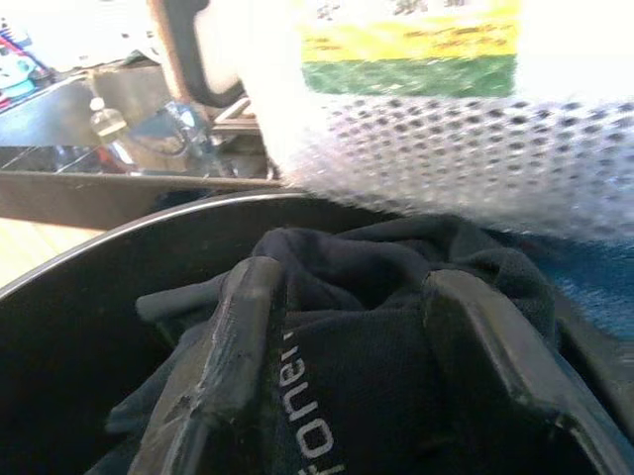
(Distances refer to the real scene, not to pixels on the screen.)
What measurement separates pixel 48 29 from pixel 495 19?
39.29 inches

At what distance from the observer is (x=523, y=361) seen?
0.060 m

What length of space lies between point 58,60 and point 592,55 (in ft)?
3.374

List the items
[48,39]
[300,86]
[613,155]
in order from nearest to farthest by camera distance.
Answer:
[613,155] < [300,86] < [48,39]

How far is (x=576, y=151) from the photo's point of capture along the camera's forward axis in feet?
0.470

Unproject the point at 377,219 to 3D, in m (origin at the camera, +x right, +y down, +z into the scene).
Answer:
(0.030, -0.010, 0.215)

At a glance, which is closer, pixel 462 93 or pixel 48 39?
pixel 462 93

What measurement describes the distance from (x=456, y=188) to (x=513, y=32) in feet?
0.228

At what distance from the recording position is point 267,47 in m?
0.172

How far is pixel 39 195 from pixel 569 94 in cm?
60.7

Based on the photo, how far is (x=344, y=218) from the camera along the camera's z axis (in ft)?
0.738

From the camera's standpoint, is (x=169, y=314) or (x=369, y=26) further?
(x=169, y=314)

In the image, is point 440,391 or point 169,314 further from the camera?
point 169,314

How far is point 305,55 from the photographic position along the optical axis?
0.543ft

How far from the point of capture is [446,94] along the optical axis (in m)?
0.149

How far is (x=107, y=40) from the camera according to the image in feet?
2.648

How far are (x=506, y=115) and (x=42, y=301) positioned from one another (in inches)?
9.47

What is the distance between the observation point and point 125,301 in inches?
9.62

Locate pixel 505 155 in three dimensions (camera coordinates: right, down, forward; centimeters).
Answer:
(7.2, -3.2, 15.7)

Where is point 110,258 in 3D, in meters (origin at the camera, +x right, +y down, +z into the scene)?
(-0.119, 0.012, 0.229)

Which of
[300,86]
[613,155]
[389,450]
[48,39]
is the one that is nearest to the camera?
[389,450]

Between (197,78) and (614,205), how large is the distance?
11.58 inches

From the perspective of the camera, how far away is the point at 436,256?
0.476ft
